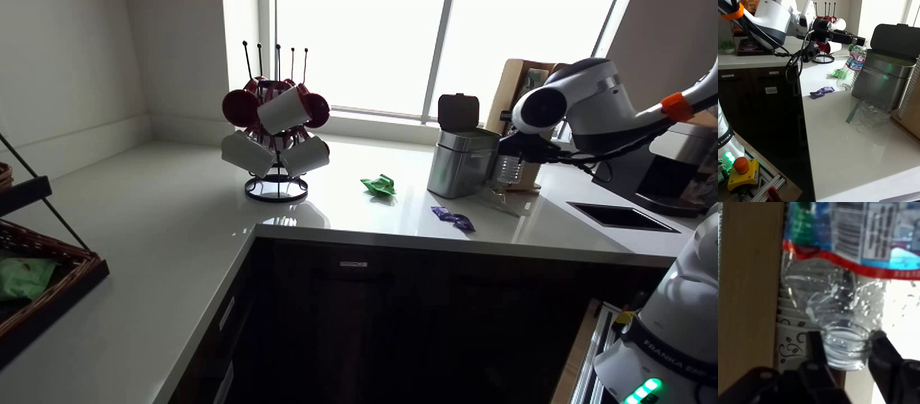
Give me the depth of pixel (904,375).
[A] 0.34 meters
[B] 0.20 meters
[C] 0.11 meters
[C] 0.11 meters
How far back from the lens is pixel (764,274)?
[A] 3.36 meters
[B] 0.36 meters
[C] 0.76 meters
[D] 1.60 meters
[B] 0.36 meters
From where this photo was taken, how far away is pixel (776,367)?
[A] 0.25 meters
[B] 0.17 meters
[C] 0.38 meters
[C] 0.38 meters
Please report the distance between the lens and pixel (855,315).
[A] 0.15 meters
[B] 0.08 meters
[C] 0.27 meters
[A] 0.15 meters
Which of pixel (800,371) and pixel (766,210) is at the greater distance from the camera?
[A] pixel (766,210)
[B] pixel (800,371)
[A] pixel (766,210)
Camera-to-pixel (780,218) range?
[A] 0.18 meters
[B] 0.67 meters
[C] 0.34 meters
[C] 0.34 meters
how far between pixel (800,371) and pixel (764,274)
[A] 0.18 meters
[B] 0.26 meters
[C] 0.13 meters
[B] 0.26 meters
What's the distance between pixel (780,218) and pixel (776,367)?
[A] 0.54 meters
[B] 0.96 meters
[C] 0.31 meters
[D] 0.17 meters
[D] 0.17 meters
